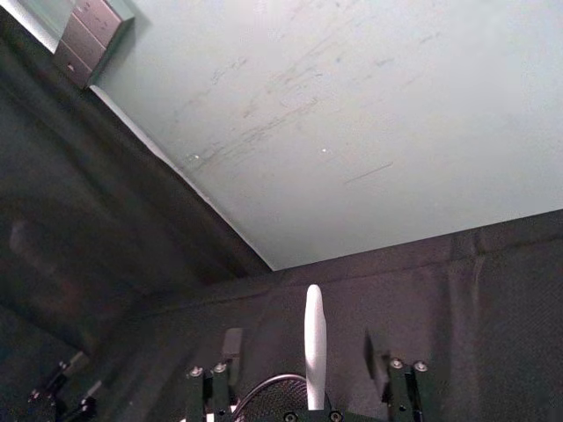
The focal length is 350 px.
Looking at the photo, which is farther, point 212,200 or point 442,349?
point 212,200

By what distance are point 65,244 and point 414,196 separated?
2.753 feet

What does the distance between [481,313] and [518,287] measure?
0.122 ft

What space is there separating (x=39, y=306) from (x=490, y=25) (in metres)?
1.058

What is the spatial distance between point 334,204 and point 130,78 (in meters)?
0.570

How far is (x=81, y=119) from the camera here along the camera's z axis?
857 millimetres

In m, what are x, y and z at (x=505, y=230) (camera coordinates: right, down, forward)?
(0.219, 0.018, 0.335)

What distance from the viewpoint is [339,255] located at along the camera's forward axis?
952 mm

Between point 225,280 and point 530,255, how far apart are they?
865mm

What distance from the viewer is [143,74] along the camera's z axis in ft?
2.594

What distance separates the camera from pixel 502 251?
32.0cm

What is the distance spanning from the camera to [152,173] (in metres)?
0.926

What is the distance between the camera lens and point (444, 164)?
2.171ft

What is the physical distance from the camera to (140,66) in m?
0.778

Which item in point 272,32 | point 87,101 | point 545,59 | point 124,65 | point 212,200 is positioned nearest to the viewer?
point 545,59

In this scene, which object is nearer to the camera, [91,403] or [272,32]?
[91,403]

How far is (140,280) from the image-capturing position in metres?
0.952

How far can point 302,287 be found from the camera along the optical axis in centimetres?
48.1

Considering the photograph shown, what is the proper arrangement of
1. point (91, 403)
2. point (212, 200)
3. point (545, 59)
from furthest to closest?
point (212, 200) > point (545, 59) > point (91, 403)

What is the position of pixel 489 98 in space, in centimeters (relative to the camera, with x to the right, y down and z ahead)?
(33.8, -18.4, 55.7)

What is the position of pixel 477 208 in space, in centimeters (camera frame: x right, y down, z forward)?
(39.8, -0.7, 69.8)

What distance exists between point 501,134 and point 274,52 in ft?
1.393

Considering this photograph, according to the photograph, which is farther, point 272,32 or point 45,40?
point 45,40
